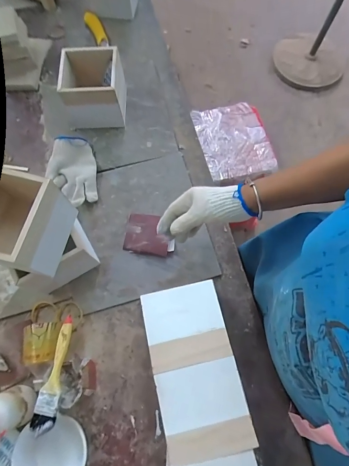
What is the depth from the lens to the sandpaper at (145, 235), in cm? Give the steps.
Edge pixels: (123, 242), (174, 242)
Real size across the view ~ 10.7 cm
Size in the image = 174 - 123 = 51 px
Focal length ~ 280 px
Distance from the camera = focal length * real size / size in the image = 280 * 10.7 / 51 = 58.7 cm
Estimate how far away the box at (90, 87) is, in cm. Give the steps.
Edge pixels: (91, 47), (91, 128)
Real size across the view ~ 19.2 cm
Size in the image = 128 - 47 = 81 px
Distance from the camera = focal length * real size / size in the image = 280 * 19.2 / 81 = 66.4 cm
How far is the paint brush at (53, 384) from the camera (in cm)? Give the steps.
Edge pixels: (71, 317), (38, 436)
Real size across the view ~ 19.7 cm
Size in the image = sqrt((71 - 38)**2 + (436 - 317)**2) = 123 px
Distance from the camera = focal length * real size / size in the image = 280 * 19.7 / 123 = 44.8 cm
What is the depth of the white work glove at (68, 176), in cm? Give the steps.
Edge pixels: (76, 137), (76, 207)
Real size across the view ~ 15.6 cm
Size in the image = 207 - 137 = 70 px
Distance from the camera = focal length * real size / size in the image = 280 * 15.6 / 70 = 62.4 cm
